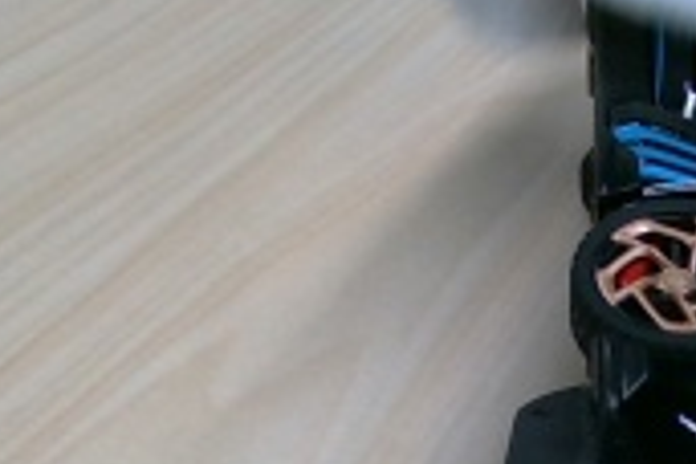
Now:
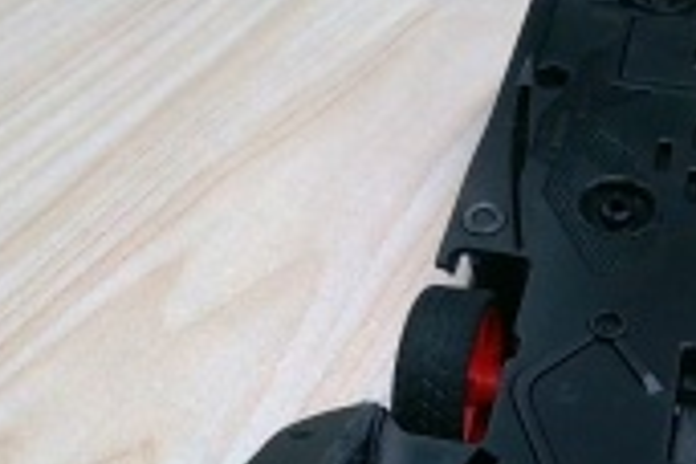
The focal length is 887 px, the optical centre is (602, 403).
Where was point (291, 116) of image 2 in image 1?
[323, 212]
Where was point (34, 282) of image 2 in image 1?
[85, 361]
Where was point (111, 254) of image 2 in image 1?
[159, 336]
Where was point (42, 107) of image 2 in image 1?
[86, 196]
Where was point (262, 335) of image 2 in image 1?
[306, 415]
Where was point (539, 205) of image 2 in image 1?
moved
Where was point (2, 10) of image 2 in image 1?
[43, 102]
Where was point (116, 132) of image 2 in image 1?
[158, 221]
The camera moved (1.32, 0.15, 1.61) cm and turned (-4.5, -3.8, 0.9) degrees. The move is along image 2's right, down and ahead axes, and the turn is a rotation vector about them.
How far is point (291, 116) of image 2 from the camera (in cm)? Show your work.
Same point in image 1: (323, 212)
Lens distortion: small
Corrected for the turn = (323, 212) rotated by (4.5, 3.8, -0.9) degrees = (378, 146)
Parallax in x = 378 - 291 = 87 px
Pixels from centre = 378 - 602 = -224 px
Depth = (focal length * move right - pixels from centre * move ahead) / parallax = (887 * 1.32 - (-224) * 1.61) / 87 = (1170.84 - (-360.64)) / 87 = 1531.48 / 87 = 17.6 cm
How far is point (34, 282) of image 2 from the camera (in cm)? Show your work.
Same point in image 1: (85, 361)
Lens distortion: small
Corrected for the turn = (85, 361) rotated by (4.5, 3.8, -0.9) degrees = (157, 301)
Parallax in x = 157 - 34 = 123 px
Pixels from centre = 157 - 602 = -445 px
Depth = (focal length * move right - pixels from centre * move ahead) / parallax = (887 * 1.32 - (-445) * 1.61) / 123 = (1170.84 - (-716.45)) / 123 = 1887.29 / 123 = 15.3 cm
